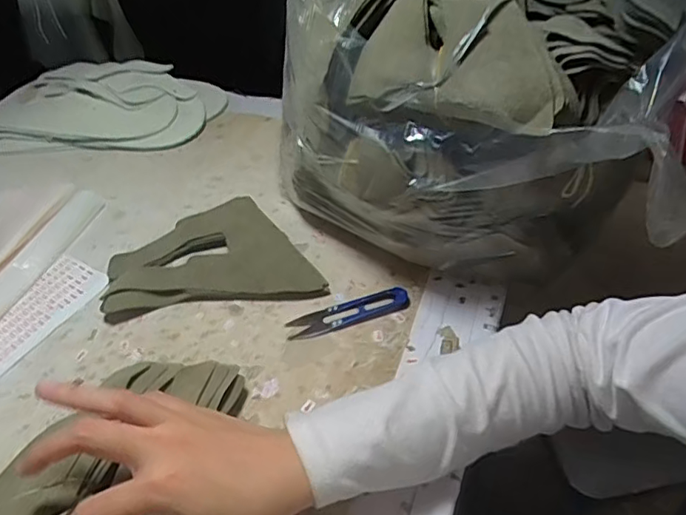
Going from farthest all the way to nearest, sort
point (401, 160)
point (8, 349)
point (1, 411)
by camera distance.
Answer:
point (8, 349)
point (1, 411)
point (401, 160)

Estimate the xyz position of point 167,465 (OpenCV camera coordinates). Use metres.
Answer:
(-0.090, 0.106, 0.281)

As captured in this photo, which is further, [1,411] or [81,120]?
[81,120]

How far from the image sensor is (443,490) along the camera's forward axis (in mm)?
357

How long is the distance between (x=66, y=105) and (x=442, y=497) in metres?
0.659

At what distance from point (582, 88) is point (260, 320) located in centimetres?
30.4

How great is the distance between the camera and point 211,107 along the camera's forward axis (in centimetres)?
71.2

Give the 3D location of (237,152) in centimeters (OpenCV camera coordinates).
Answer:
(-12.4, -12.4, 64.6)

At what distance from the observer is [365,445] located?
30.9 cm

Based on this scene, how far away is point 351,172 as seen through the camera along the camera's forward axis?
41.1 centimetres

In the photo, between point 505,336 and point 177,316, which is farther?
point 177,316

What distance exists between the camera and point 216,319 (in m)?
0.472

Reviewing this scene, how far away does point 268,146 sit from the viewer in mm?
628

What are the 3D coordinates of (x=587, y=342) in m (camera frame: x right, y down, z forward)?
(0.155, 0.054, 0.346)

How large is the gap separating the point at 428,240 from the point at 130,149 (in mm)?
423

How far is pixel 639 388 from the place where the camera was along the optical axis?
0.305 m

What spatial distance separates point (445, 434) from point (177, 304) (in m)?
0.270

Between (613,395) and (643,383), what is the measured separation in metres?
0.027

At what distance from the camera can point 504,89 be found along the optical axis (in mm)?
337

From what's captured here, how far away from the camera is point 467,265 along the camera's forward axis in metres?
0.446

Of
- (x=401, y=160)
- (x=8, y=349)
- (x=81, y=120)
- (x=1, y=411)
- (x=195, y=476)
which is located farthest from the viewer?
(x=81, y=120)

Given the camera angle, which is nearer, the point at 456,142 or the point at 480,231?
the point at 456,142

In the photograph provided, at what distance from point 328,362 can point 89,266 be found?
0.857 feet
